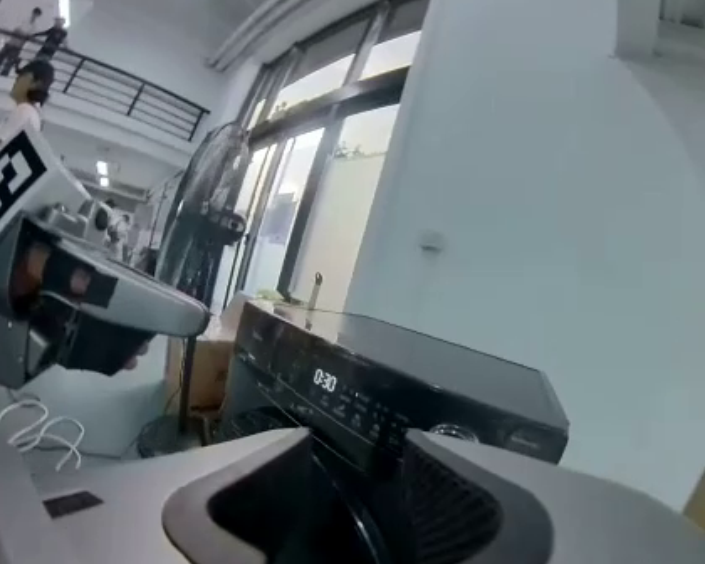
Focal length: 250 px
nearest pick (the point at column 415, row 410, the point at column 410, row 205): the point at column 415, row 410
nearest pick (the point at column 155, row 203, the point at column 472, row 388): the point at column 472, row 388
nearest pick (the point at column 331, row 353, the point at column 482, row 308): the point at column 331, row 353
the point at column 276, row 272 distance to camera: 2.365 m
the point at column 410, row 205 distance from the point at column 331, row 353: 1.050 m
